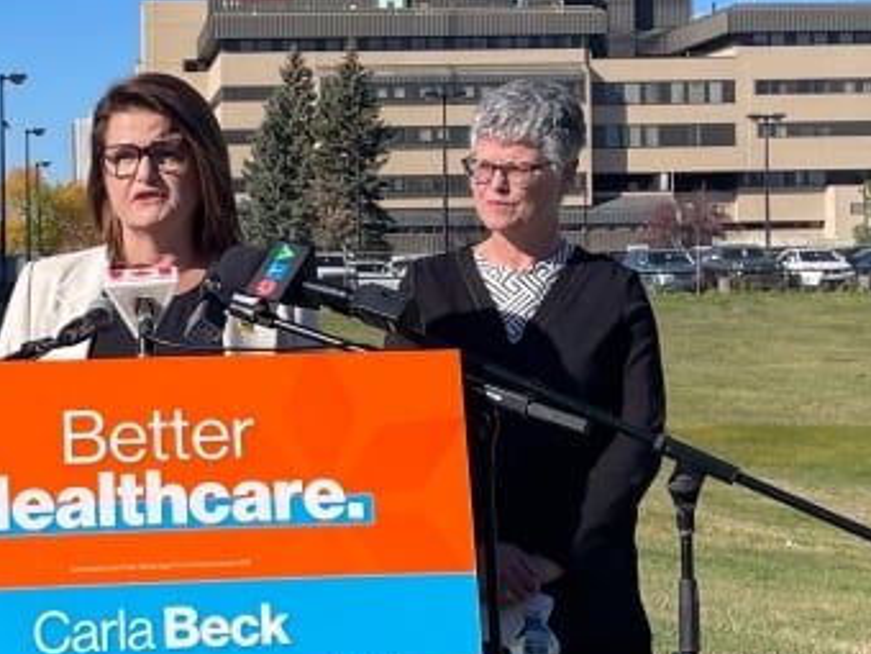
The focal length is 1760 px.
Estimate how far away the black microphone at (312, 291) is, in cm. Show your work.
Opposite edges: (233, 297), (399, 317)
Physical size across the line of sight ≈ 27.0 cm
Size in the image = √((399 − 233)² + (317 − 297)²) = 167 px
Depth = focal length × physical size / size in the image = 1760 × 27.0 / 167 = 284.6 cm
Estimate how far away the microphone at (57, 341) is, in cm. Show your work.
Opposite edges: (1, 360), (111, 304)
Physical size across the line of sight ≈ 20.7 cm
Size in the image = √((111 − 1)² + (360 − 304)²) = 123 px
Depth = focal length × physical size / size in the image = 1760 × 20.7 / 123 = 296.2 cm
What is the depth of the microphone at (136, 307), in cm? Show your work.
Opposite edges: (140, 265), (141, 352)
Physical size across the line of sight ≈ 15.6 cm
Size in the image = √((141 − 140)² + (352 − 265)²) = 87 px
Depth = focal length × physical size / size in the image = 1760 × 15.6 / 87 = 315.6 cm
